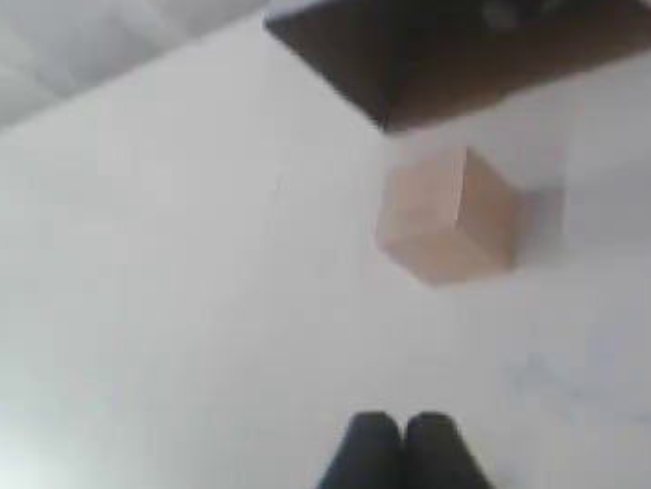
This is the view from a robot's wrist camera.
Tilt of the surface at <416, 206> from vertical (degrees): 86°
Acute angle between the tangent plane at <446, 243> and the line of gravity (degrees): 2°
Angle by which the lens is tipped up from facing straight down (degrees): 51°
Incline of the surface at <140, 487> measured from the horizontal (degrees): 0°
